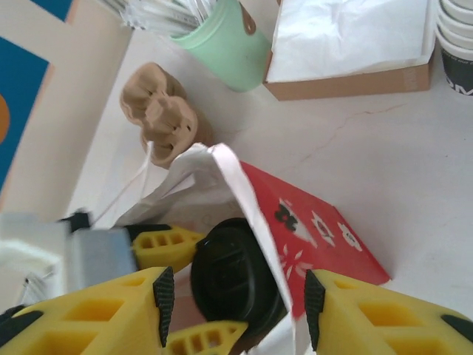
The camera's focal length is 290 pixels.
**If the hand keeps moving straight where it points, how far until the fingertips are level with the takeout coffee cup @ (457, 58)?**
22.4 centimetres

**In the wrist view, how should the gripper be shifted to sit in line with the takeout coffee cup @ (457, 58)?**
20.4 centimetres to the right, 5.0 centimetres up

